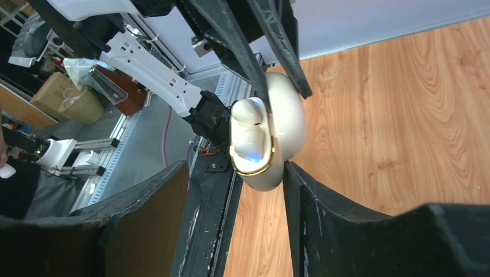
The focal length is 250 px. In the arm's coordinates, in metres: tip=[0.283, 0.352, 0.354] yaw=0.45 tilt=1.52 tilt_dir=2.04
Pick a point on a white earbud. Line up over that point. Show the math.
White earbud: pixel (245, 112)
Going straight down, the gripper lands at: (327, 262)
Offset right in the image ≈ 0.021 m (measured parallel to the ground, though from here the point appears left of the landing spot)
Offset up in the image ≈ 0.013 m
Image right, in the arm's axes = (cos(yaw), sin(yaw)) = (cos(0.45), sin(0.45)) = (0.900, 0.435)
Image up, in the arm's axes = (-sin(yaw), cos(yaw)) = (-0.435, 0.900)
Move = offset right × image right + offset up × image up = 0.021 × (0.900, 0.435) + 0.013 × (-0.435, 0.900) = (0.013, 0.021) m
New position = tip + move = (0.283, 0.352) + (0.013, 0.021) = (0.296, 0.373) m
Distance to move = √(0.013² + 0.021²) = 0.025 m
Lined up before moving (within 0.02 m)? 0.025 ≥ 0.02, so no
